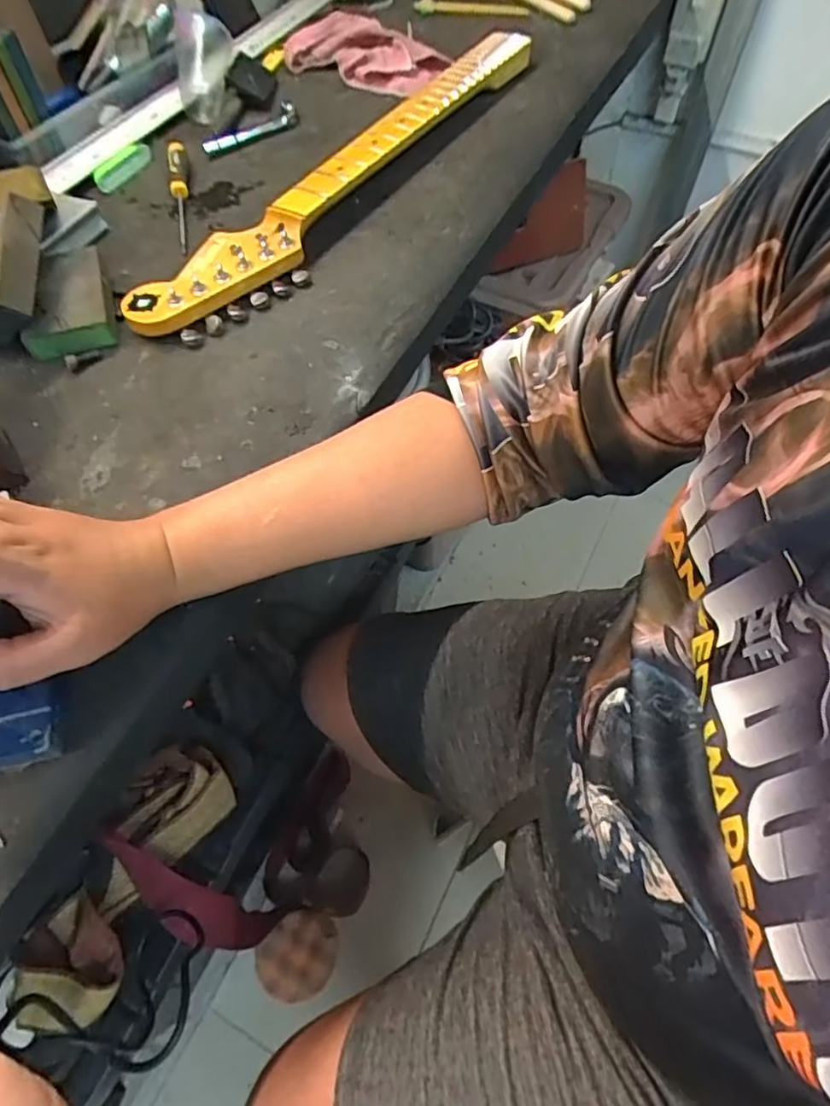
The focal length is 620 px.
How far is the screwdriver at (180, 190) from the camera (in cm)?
62.7
